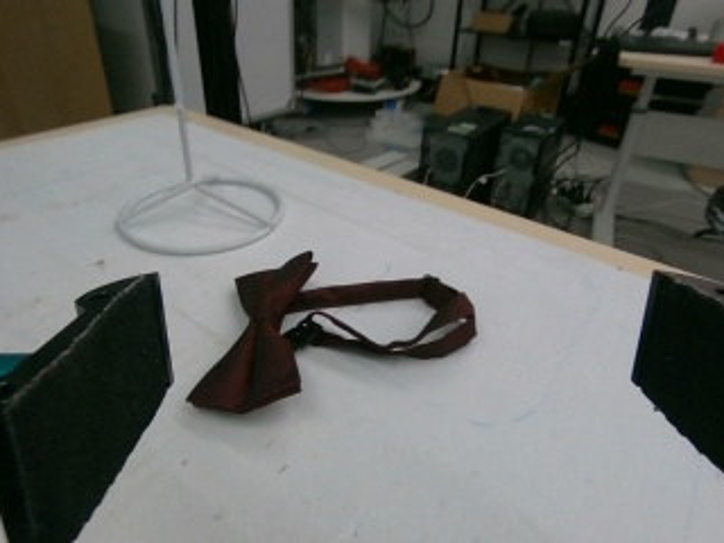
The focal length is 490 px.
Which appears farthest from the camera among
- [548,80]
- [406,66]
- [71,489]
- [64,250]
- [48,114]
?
[406,66]

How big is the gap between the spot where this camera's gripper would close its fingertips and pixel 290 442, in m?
0.144

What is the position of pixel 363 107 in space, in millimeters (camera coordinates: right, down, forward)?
(5, -1066, 3195)

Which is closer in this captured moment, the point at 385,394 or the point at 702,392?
the point at 702,392

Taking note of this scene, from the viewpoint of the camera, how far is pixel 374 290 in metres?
0.322

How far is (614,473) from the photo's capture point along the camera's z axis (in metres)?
0.224

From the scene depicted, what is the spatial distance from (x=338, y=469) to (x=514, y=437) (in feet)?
0.283

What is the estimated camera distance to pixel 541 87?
7.857 ft

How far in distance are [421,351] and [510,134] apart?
60.67 inches

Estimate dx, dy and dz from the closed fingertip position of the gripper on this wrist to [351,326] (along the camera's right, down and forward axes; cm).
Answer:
(-1.2, 2.8, 19.0)

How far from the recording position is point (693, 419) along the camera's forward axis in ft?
0.271

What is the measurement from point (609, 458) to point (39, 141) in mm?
638

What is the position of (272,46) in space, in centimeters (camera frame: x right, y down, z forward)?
(-44.4, -111.6, 241.8)

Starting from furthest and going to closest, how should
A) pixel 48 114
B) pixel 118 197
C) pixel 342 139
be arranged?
pixel 342 139, pixel 48 114, pixel 118 197

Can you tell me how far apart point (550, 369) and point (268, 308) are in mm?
164

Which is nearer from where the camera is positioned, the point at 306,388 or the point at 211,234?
the point at 306,388

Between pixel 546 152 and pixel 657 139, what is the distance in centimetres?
33.6

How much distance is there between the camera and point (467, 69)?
8.929 feet

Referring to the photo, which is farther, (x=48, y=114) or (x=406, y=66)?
(x=406, y=66)

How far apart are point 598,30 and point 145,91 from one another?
2.395 metres

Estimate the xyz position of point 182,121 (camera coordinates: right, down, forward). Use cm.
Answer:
(-14.0, -11.7, 37.7)

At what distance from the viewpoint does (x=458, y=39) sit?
3193 millimetres

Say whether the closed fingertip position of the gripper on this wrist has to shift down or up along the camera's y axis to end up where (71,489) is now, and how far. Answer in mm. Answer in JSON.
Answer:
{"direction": "down", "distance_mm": 22}

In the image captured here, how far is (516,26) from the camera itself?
2.786 m

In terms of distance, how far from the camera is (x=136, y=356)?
7.9cm

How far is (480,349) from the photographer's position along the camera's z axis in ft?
0.952

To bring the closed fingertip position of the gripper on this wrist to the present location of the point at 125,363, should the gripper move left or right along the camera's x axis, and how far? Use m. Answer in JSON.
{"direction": "left", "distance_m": 0.042}
